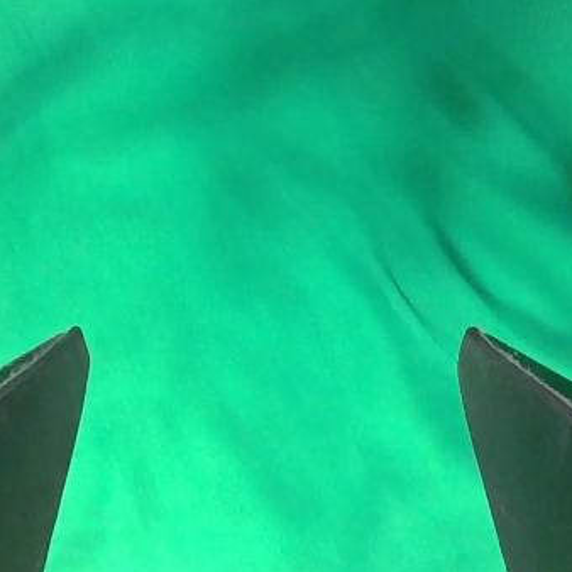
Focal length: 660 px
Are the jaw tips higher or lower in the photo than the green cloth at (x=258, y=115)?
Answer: lower
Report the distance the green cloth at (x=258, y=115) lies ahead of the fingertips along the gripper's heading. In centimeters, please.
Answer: 8.5
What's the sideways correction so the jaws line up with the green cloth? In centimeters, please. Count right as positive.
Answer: -0.4
